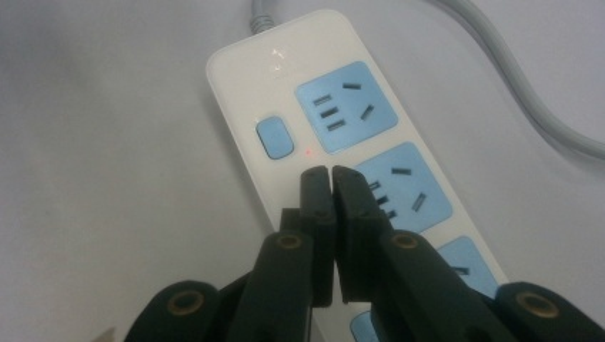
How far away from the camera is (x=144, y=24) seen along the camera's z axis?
0.175 metres

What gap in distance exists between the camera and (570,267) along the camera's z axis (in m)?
0.143

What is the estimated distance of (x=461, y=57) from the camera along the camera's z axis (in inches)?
6.70

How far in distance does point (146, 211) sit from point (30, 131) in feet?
0.252

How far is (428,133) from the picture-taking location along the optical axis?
159mm

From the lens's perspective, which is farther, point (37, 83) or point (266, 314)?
point (37, 83)

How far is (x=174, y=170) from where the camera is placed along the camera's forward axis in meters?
0.154

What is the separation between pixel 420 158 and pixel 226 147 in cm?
9.2

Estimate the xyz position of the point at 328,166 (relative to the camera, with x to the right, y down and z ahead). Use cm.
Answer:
(1.1, -0.2, 12.5)

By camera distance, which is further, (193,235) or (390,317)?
(193,235)

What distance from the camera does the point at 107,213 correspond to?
14.8cm

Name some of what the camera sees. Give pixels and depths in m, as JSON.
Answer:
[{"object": "small red indicator", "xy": [307, 151], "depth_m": 0.126}]

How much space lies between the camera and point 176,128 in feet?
0.523

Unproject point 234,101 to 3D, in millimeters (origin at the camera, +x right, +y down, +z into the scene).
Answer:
(-29, -29, 132)

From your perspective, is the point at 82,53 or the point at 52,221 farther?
the point at 82,53

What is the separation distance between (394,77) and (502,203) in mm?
84

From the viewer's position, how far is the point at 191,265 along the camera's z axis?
143mm

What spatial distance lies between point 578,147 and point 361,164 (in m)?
0.117
